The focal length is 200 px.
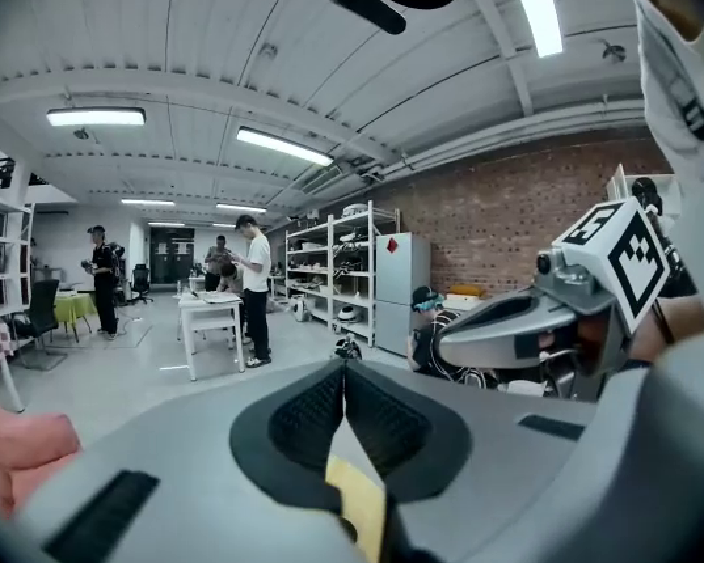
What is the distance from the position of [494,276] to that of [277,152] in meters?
3.480

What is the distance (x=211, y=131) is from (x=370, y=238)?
2622 millimetres

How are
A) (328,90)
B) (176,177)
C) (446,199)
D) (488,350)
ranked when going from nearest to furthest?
(488,350) < (328,90) < (446,199) < (176,177)

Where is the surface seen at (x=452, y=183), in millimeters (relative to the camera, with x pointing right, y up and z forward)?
(1343, 1259, 2265)

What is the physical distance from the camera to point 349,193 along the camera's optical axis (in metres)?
3.659

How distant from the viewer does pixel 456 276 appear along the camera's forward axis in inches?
93.73

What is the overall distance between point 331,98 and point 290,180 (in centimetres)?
229.1

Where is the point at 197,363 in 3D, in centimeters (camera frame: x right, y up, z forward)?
(-176.8, -99.3, 186.0)

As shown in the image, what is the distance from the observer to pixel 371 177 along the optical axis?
290.0 centimetres

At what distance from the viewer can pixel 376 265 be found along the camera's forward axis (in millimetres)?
2567

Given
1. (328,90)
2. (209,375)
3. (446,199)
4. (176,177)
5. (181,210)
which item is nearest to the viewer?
(328,90)

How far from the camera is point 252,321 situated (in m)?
2.082

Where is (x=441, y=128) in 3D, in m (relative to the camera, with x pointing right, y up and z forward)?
(1.160, 1.906, 1.973)

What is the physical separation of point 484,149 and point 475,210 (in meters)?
0.739

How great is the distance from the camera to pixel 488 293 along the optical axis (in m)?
2.095

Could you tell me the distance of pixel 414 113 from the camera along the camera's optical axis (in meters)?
1.751

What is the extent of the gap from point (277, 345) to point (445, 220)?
287.5 centimetres

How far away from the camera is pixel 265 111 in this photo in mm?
1458

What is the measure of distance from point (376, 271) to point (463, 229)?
1232mm

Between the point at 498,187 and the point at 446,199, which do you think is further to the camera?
the point at 446,199

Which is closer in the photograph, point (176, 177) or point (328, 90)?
point (328, 90)

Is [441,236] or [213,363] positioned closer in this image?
[213,363]

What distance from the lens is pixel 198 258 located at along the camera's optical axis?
15.793ft
